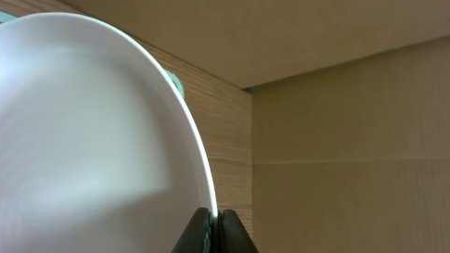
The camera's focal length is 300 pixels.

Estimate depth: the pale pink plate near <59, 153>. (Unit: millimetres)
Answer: 128
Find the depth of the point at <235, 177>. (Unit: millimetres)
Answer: 605
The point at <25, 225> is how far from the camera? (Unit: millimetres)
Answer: 125
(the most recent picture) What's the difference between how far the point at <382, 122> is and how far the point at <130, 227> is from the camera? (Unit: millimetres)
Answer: 397
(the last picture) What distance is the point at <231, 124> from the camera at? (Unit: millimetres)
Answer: 620
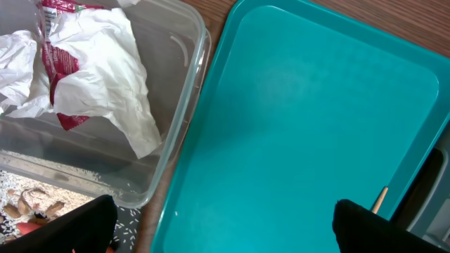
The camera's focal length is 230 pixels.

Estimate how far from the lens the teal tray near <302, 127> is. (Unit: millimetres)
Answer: 301
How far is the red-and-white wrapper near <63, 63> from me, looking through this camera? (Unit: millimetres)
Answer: 238
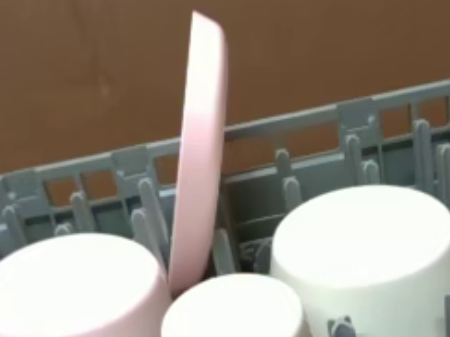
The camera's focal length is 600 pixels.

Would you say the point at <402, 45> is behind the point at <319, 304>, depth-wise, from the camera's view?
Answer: yes
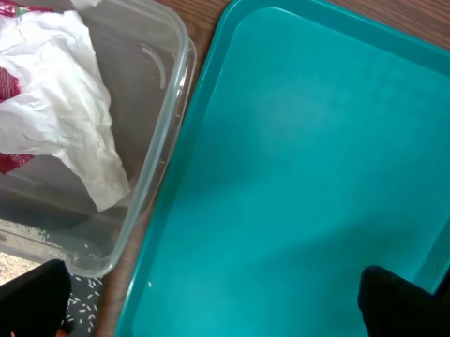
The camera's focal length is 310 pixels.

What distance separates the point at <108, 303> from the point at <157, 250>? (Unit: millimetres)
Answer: 86
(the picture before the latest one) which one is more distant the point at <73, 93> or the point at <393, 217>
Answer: point at <73, 93>
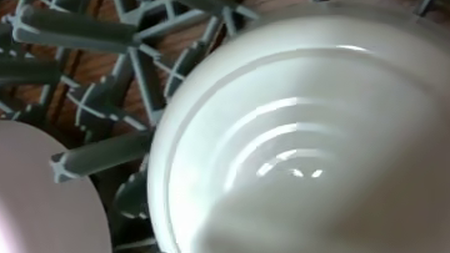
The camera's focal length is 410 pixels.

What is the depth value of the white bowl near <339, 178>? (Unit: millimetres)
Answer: 104
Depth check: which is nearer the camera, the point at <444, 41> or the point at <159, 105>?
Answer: point at <444, 41>
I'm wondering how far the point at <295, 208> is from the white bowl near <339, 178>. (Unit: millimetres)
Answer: 14
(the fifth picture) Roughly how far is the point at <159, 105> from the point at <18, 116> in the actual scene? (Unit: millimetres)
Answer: 83
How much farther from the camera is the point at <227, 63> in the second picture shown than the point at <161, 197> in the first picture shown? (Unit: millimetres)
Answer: 165
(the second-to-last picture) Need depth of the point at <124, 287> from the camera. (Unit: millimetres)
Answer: 325
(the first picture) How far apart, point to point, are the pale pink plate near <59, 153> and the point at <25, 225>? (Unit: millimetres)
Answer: 33
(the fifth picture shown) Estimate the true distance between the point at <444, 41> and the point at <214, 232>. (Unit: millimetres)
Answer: 75
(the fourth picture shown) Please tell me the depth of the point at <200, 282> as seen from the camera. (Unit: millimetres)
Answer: 327
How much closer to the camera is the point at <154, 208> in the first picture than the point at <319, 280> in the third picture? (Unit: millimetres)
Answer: 167
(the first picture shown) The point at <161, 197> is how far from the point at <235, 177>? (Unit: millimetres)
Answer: 495
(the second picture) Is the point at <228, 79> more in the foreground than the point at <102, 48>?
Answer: no
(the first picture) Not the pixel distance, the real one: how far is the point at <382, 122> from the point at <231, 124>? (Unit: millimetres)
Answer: 274
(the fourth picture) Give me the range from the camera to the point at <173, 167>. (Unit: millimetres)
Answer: 294
